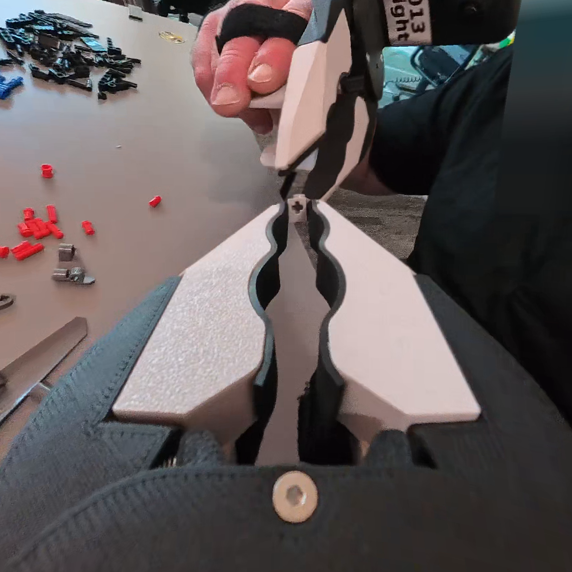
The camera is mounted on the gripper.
**Would you say pixel (121,46) or pixel (441,477) is farther from the camera?**
Pixel (121,46)

**I'm wondering how far pixel (121,46) is from pixel (441,477). Give it in meters. Roughly is fine.**
0.56 meters

**What distance is pixel (4,195) from the camera at in meters? Roughly is fine.**
0.25 meters

